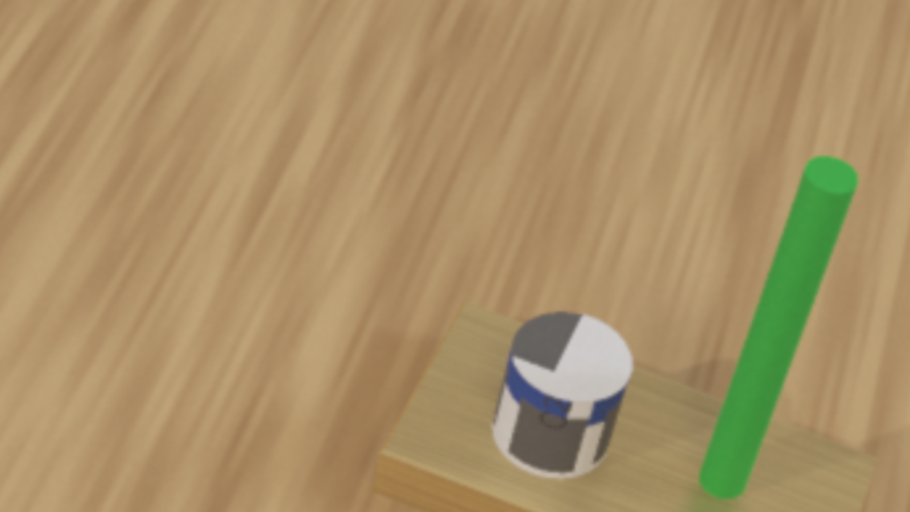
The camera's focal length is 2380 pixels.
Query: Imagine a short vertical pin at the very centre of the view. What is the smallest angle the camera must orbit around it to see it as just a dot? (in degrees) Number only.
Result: 47
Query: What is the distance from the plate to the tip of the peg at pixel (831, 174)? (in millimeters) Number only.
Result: 59
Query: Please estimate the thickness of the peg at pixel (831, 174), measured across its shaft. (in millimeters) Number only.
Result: 7
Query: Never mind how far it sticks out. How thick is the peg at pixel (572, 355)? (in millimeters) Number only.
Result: 17
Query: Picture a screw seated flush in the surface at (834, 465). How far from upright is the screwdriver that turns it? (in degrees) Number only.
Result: 0
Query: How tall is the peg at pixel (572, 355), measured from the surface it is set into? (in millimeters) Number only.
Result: 16
